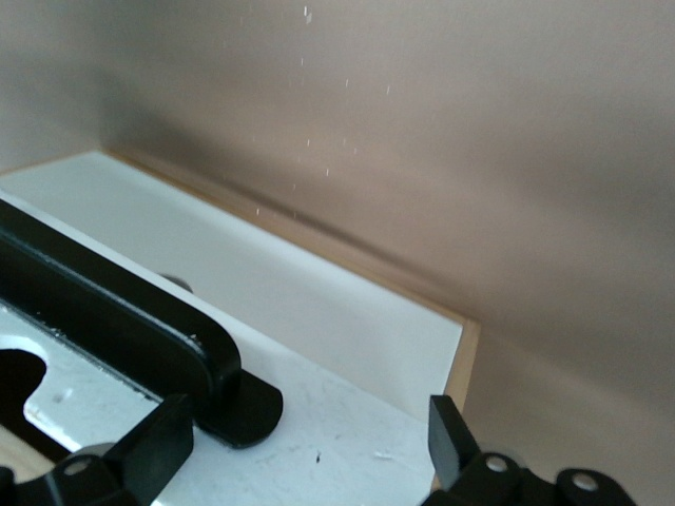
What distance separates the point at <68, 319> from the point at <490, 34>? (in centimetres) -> Somewhere around 23.1 centimeters.
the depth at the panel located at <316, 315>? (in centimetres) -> The camera is 23.7 centimeters from the panel located at <316, 315>.
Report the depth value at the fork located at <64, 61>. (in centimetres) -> This photo doesn't show any fork.
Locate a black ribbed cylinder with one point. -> I can't see the black ribbed cylinder here.
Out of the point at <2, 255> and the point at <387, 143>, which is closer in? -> Pretty sure it's the point at <2, 255>.
